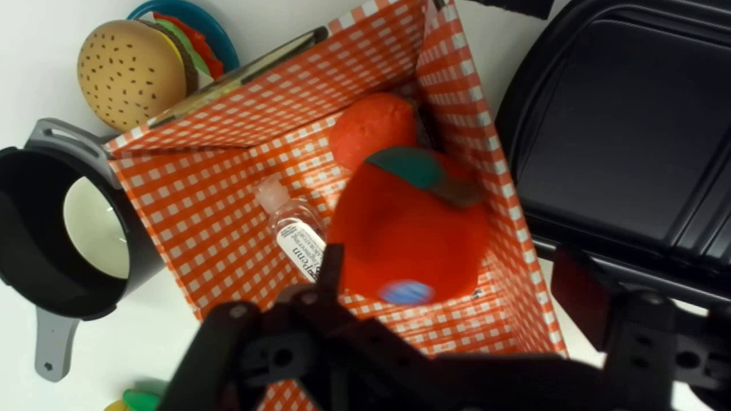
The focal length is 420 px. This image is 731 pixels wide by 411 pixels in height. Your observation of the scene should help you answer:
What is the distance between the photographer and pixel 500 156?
172 mm

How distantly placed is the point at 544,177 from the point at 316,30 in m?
0.170

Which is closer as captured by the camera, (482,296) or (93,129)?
(482,296)

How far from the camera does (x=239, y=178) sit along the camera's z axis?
287 mm

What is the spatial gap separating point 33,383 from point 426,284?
0.491 metres

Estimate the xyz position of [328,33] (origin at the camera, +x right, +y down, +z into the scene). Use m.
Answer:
(-0.016, -0.072, 0.174)

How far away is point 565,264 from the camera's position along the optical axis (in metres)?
0.149

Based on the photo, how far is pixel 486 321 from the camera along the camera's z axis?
305mm

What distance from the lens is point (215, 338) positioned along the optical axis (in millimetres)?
100

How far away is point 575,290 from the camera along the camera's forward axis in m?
0.143

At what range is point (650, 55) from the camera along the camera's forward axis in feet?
0.747

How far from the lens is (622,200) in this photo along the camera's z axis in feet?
0.859

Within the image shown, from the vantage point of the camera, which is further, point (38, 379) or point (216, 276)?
point (38, 379)

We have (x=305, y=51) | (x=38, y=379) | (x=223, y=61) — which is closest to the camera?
(x=305, y=51)

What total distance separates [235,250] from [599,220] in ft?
0.770

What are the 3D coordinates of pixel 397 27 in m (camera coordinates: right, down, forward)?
(0.013, -0.079, 0.185)

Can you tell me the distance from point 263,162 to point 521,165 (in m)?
0.175

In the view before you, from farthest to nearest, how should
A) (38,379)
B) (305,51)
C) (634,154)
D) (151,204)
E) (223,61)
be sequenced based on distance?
(38,379), (223,61), (634,154), (151,204), (305,51)

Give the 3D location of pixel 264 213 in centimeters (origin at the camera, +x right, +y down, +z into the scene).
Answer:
(-7.4, 0.5, 30.2)

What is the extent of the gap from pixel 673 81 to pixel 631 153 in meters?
0.044

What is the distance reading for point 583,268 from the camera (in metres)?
0.137

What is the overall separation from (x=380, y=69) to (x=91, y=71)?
0.165 m

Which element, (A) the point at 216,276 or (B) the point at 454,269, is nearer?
(B) the point at 454,269
